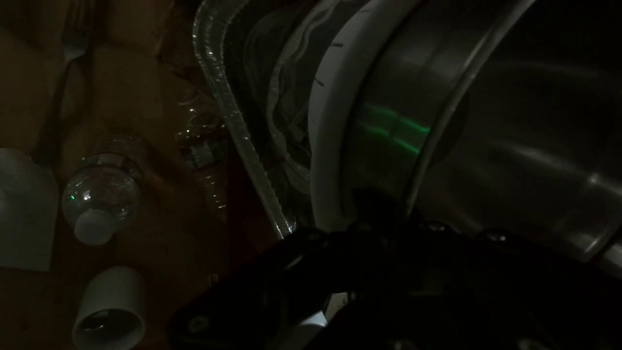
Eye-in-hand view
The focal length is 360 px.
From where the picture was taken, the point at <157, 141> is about 0.466 meters away.
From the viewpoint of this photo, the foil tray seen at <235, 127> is 0.296 meters away.
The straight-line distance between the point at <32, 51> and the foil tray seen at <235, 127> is 0.275 meters.
